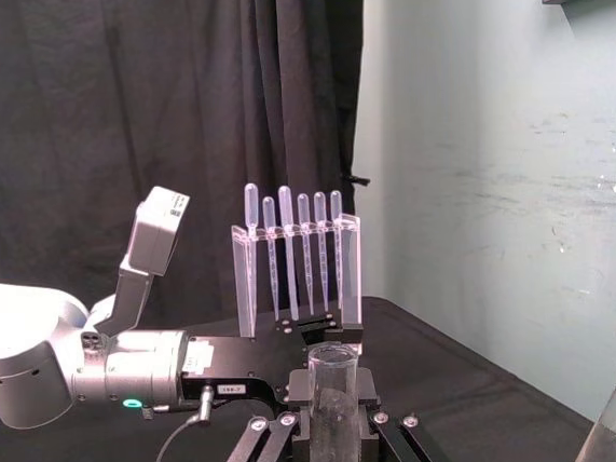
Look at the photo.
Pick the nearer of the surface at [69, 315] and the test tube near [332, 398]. the test tube near [332, 398]
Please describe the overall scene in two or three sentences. A clear cylindrical container stands at the gripper in the foreground, with a transparent rack holding six plastic droppers behind it. A white and grey robotic arm extends in from the left across a black-covered surface. A dark curtain hangs in the background, and a pale wall stands on the right.
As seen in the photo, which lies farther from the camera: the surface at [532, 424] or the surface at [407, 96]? the surface at [407, 96]
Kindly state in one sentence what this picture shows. The picture shows a robotic workspace with a clear cylindrical container at a gripper, a second robotic arm, and a rack of plastic droppers.
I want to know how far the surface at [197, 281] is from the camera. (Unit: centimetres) roughly 117.2 cm
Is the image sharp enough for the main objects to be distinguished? Yes, the main objects are reasonably clear and can be readily distinguished.
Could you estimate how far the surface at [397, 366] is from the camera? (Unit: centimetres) roughly 54.0 cm
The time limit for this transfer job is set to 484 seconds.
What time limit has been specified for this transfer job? The specified time limit is 484 seconds.
